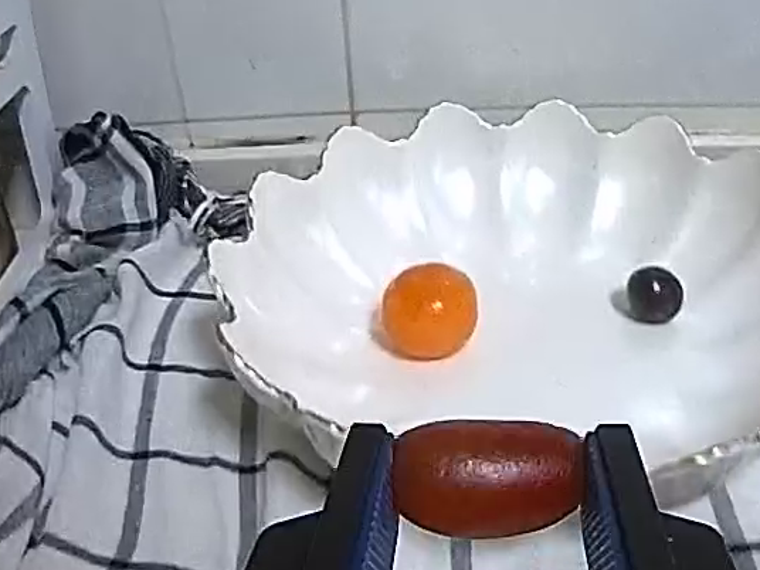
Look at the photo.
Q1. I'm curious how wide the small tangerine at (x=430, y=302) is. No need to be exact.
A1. 4 cm or so.

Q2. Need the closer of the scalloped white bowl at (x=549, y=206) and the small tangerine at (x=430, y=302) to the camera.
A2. The small tangerine.

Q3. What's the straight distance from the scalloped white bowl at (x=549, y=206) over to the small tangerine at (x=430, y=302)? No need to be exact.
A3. It comes to 12 cm.

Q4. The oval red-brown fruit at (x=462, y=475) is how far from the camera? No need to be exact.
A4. 11 cm, roughly.

